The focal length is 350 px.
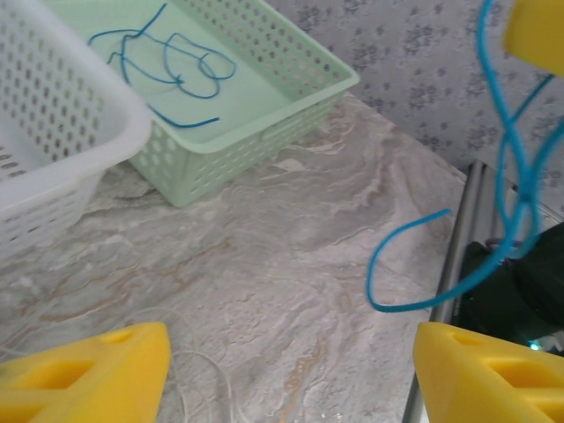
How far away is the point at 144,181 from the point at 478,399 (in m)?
0.291

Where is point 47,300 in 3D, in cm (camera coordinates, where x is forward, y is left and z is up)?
(21.8, 15.2, -5.7)

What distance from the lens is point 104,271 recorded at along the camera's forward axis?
24.1cm

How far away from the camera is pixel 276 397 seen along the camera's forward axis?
23.4 centimetres

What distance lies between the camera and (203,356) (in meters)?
0.233

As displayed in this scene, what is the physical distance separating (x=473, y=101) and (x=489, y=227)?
8.04 inches

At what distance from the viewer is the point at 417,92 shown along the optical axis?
561 millimetres

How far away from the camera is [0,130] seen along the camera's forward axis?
0.267m

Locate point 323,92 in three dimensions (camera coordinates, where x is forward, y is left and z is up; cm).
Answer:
(34.0, -3.7, 11.7)

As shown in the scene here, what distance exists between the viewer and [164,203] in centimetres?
29.4

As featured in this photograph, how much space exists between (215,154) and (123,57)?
212 millimetres

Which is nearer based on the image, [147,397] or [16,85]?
[147,397]

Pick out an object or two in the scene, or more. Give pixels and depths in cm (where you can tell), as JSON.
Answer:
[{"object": "pale green basket", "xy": [264, 119], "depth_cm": 27.8}, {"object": "table", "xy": [291, 238], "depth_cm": 32.2}, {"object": "pale whitish wire", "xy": [211, 360]}]

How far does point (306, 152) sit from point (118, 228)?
0.226m

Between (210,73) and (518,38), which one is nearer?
(518,38)

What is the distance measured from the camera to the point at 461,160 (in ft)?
1.925

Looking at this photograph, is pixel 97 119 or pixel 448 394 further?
pixel 97 119

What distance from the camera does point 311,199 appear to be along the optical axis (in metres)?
0.364
